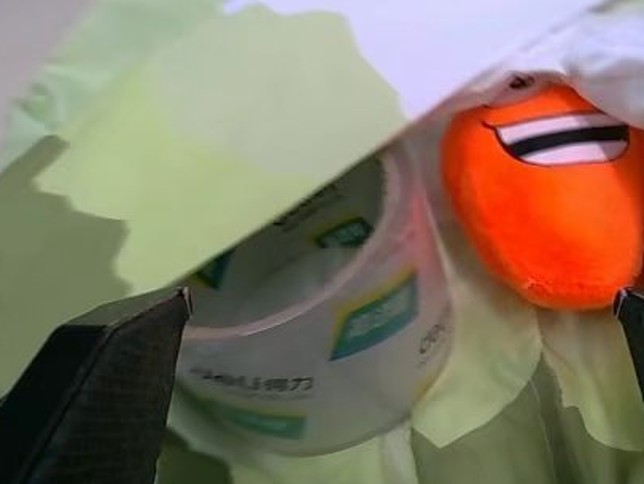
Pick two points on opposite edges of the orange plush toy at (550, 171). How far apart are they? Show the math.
Real size ≈ 5.3 cm
Edges: (543, 88), (562, 309)
Size in pixels = √((562 - 543)² + (309 - 88)²) = 222 px
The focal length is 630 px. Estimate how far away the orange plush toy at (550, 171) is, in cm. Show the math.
Distance = focal length · real size / size in pixels = 630 · 5.3 / 222 = 15.0 cm
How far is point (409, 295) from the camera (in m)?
0.136
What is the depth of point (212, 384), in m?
0.130
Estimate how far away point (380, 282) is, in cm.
12.6
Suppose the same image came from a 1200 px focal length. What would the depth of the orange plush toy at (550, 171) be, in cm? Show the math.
Distance = focal length · real size / size in pixels = 1200 · 5.3 / 222 = 28.6 cm
